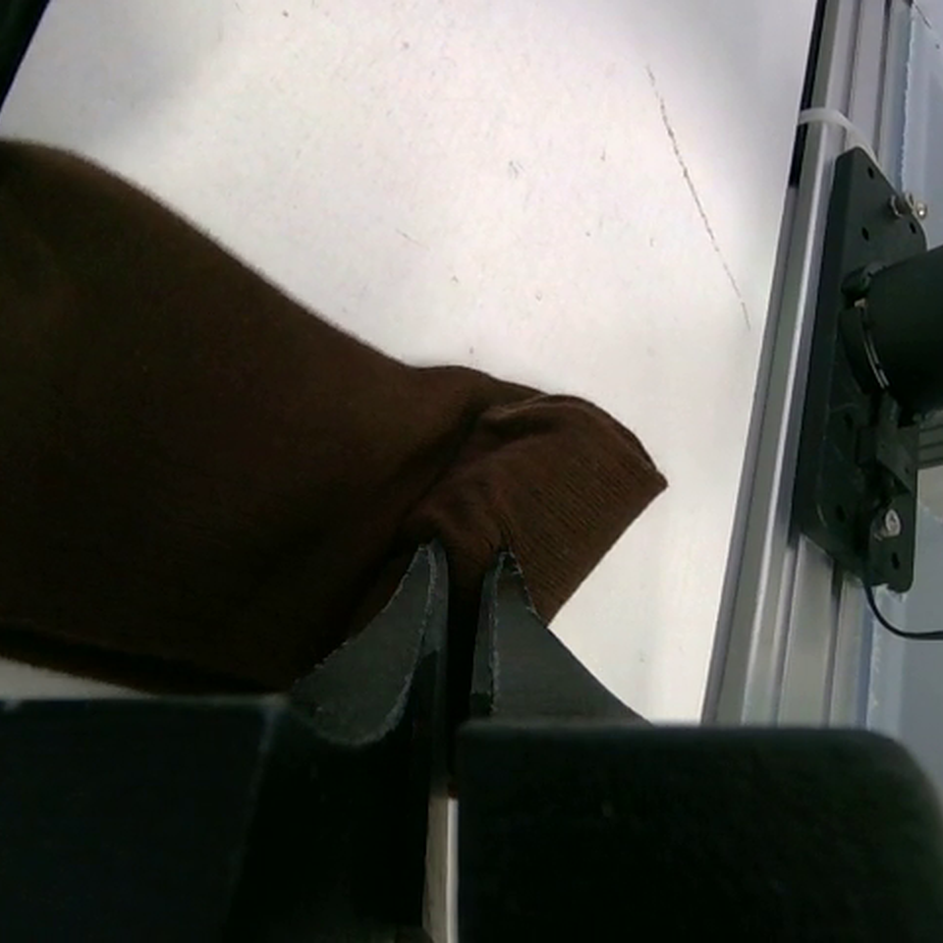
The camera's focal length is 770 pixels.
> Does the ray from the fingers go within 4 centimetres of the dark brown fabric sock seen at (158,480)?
nope
